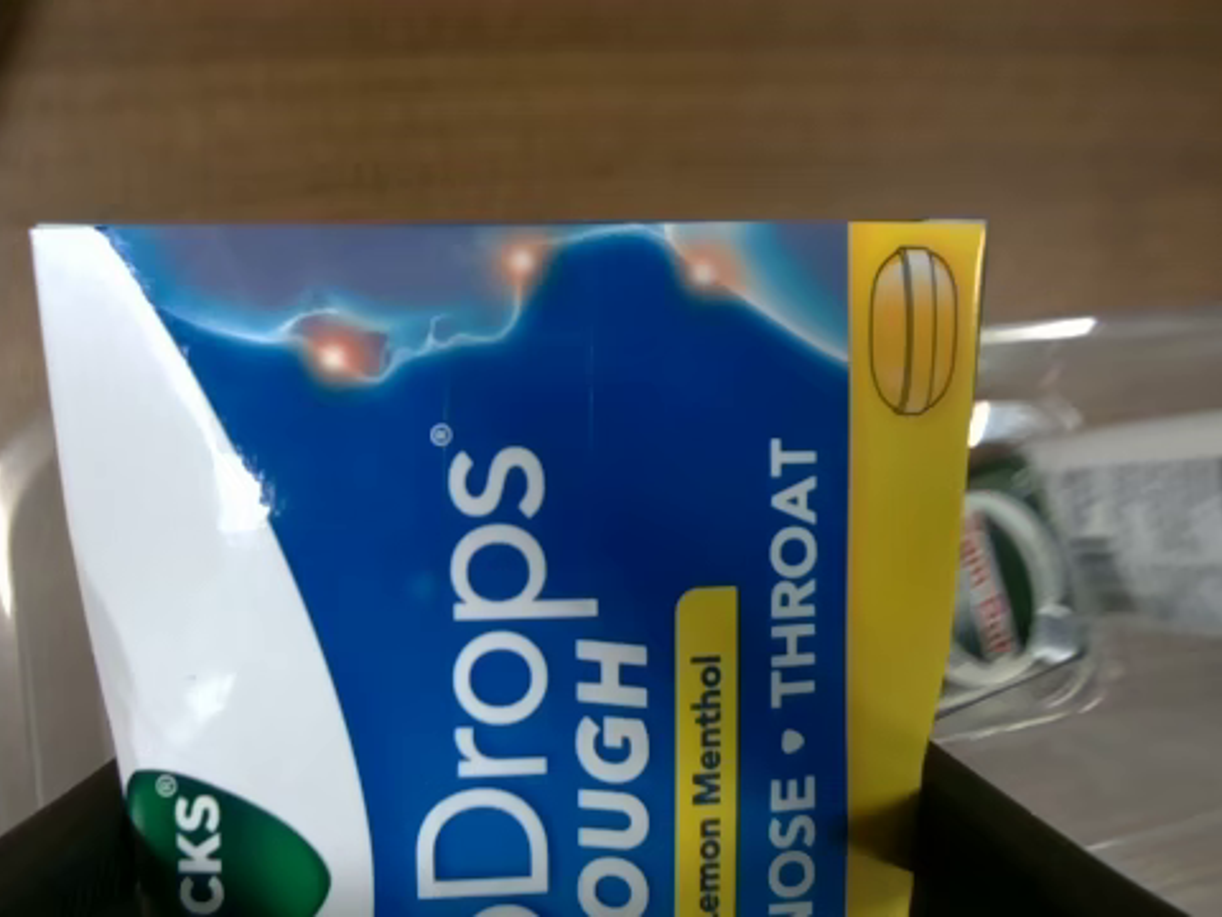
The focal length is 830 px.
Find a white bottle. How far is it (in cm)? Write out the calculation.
Location: (1200, 500)
Endpoints: (1191, 416), (1191, 627)
Apparent span = 627 - 416 = 211 px
True span ~ 5.8 cm
Distance = focal length * true span / apparent span = 830 * 5.8 / 211 = 22.8 cm
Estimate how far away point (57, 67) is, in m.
0.22
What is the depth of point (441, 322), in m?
0.07
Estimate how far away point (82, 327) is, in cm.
6.6
